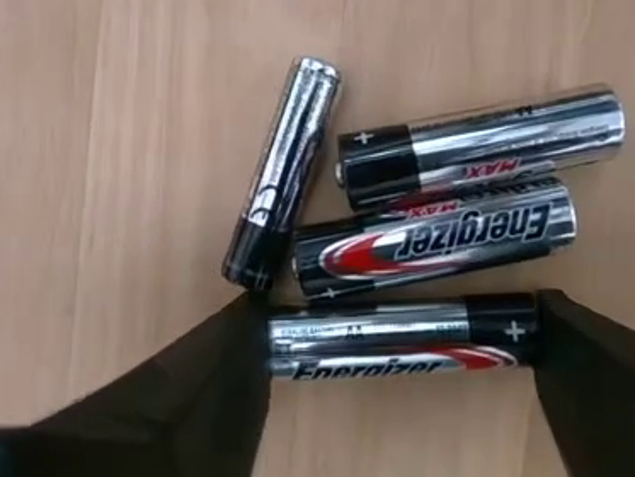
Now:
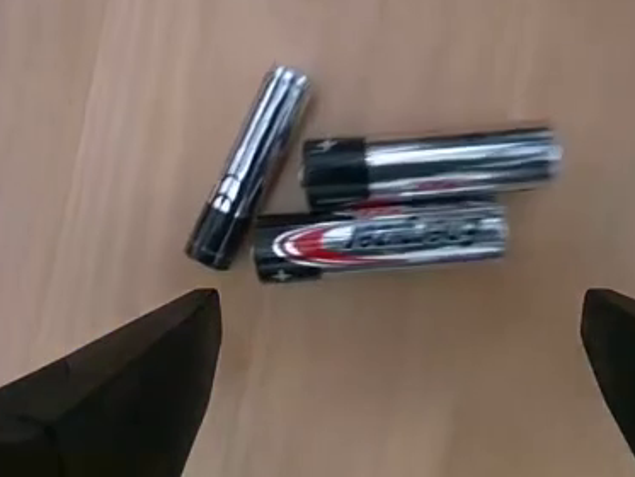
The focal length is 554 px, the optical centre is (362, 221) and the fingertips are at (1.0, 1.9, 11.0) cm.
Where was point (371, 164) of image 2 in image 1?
[419, 153]
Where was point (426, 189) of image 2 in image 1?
[480, 175]
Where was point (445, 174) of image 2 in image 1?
[499, 155]
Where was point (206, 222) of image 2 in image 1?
[243, 240]
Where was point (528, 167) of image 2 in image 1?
[590, 137]
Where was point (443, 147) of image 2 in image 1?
[494, 125]
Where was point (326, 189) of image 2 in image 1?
[370, 187]
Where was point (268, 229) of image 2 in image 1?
[310, 241]
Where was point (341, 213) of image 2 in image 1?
[388, 215]
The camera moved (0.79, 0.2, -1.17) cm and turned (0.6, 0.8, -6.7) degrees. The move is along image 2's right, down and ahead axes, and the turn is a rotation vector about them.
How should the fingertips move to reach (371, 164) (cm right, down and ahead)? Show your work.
In image 1: (419, 153)
Lens distortion: small
With the camera's turn undone = (419, 153) rotated by (-0.6, -0.8, 6.7) degrees = (418, 166)
Disparity in x = 418 − 371 = 47 px
Pixels from centre = 418 − 362 = 56 px
Depth = (focal length × move right − pixels from centre × move ahead) / disparity = (554 × 0.79 − 56 × (-1.17)) / 47 = (437.66 − (-65.52)) / 47 = 503.18 / 47 = 10.7 cm
Right of the camera = (x − centre x) × depth / focal length = (371 − 362) × 10.7 / 554 = 0.2 cm
Down from the camera = (y − centre y) × depth / focal length = (164 − 221) × 10.7 / 554 = -1.1 cm
Offset = (right, down, depth) − fingertips = (0.2, -1.1, 10.7) − (1.0, 1.9, 11.0) = (-0.8, -3.0, -0.3) cm
If I closed now, would that point be between the fingertips? no
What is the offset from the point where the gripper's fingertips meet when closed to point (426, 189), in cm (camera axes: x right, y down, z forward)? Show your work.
In image 1: (480, 175)
Lens distortion: small
With the camera's turn undone = (480, 175) rotated by (-0.6, -0.8, 6.7) degrees = (476, 195)
Disparity in x = 476 − 426 = 50 px
Pixels from centre = 476 − 362 = 114 px
Depth = (focal length × move right − pixels from centre × move ahead) / disparity = (554 × 0.79 − 114 × (-1.17)) / 50 = (437.66 − (-133.38)) / 50 = 571.04 / 50 = 11.4 cm
Right of the camera = (x − centre x) × depth / focal length = (426 − 362) × 11.4 / 554 = 1.3 cm
Down from the camera = (y − centre y) × depth / focal length = (189 − 221) × 11.4 / 554 = -0.7 cm
Offset = (right, down, depth) − fingertips = (1.3, -0.7, 11.4) − (1.0, 1.9, 11.0) = (0.3, -2.6, 0.4) cm
If I closed now, would that point be between the fingertips? no
